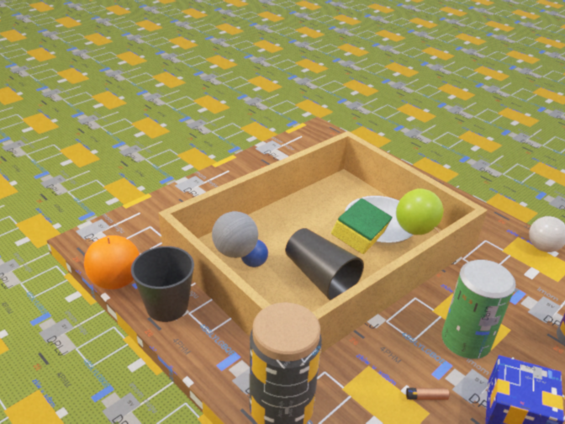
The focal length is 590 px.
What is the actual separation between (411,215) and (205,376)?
0.38 metres

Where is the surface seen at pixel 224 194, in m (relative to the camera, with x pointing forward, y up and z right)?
(0.937, 0.027, -0.091)

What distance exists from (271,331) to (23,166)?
228.3cm

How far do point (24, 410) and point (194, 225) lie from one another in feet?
3.49

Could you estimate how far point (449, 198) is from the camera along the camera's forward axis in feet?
3.11

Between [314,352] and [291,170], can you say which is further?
[291,170]

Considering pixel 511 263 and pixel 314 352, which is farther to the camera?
pixel 511 263

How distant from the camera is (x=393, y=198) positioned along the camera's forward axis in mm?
1046

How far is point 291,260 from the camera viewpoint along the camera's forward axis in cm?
91.4

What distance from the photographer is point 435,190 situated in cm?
96.4

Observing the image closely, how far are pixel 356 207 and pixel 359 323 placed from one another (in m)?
0.19

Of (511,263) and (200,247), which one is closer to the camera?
(200,247)

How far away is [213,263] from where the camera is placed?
31.37 inches

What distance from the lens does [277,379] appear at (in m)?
0.62

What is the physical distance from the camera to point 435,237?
0.86m

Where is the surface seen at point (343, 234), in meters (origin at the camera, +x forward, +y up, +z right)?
(0.873, -0.033, 0.089)

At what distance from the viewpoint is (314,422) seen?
697 millimetres
